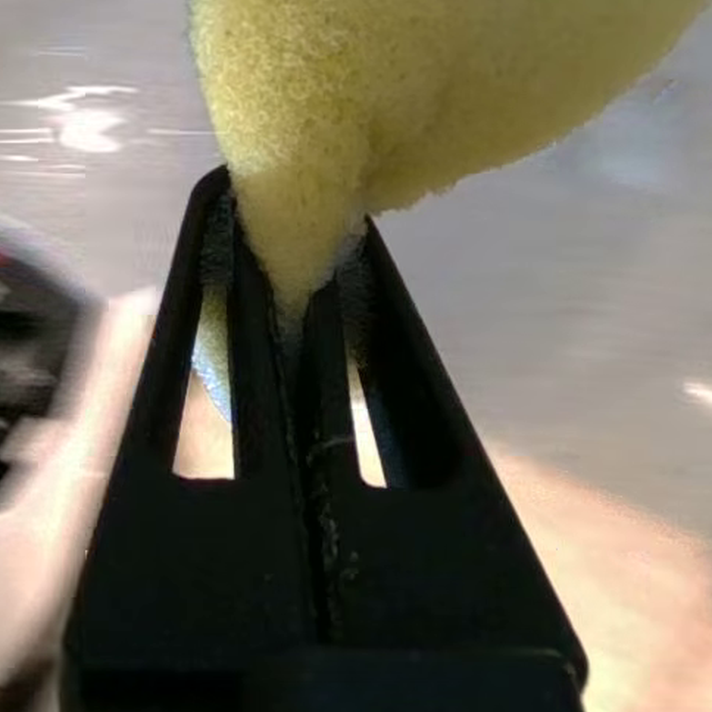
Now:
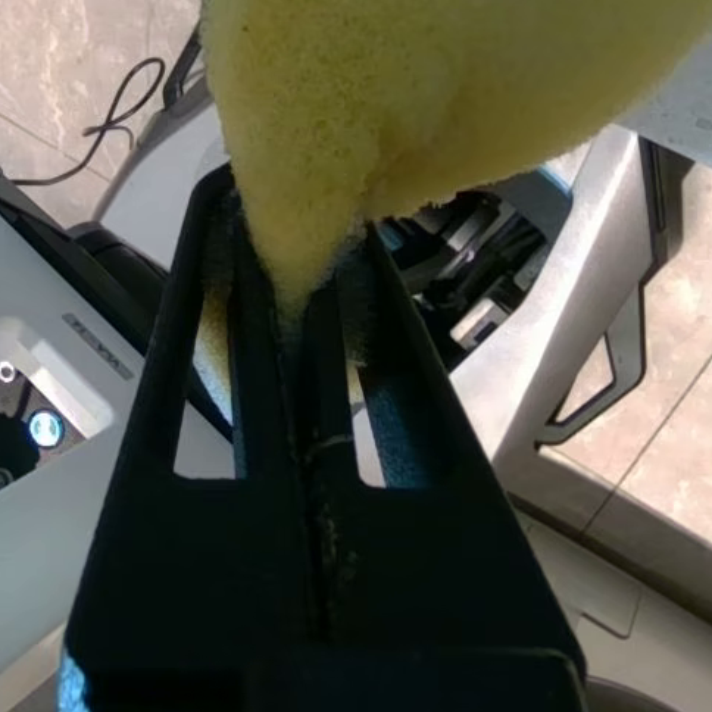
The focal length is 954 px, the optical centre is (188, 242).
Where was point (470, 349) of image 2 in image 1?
[37, 472]
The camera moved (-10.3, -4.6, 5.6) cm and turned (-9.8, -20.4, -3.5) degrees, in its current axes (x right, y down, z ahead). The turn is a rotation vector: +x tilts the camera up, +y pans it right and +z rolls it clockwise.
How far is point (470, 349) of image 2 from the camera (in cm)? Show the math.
Same point in image 1: (37, 472)
Lens distortion: small
With the camera's turn undone = (37, 472) rotated by (9.8, 20.4, 3.5) degrees = (372, 305)
Disparity in x = 372 − 470 = -98 px
Pixels from centre = 372 − 188 = 184 px
Depth = (focal length × move right − pixels from centre × move ahead) ÷ disparity = (954 × (-10.3) − 184 × 5.6) ÷ (-98) = (-9826.2 − 1030.4) ÷ (-98) = -10856.6 ÷ (-98) = 110.8 cm
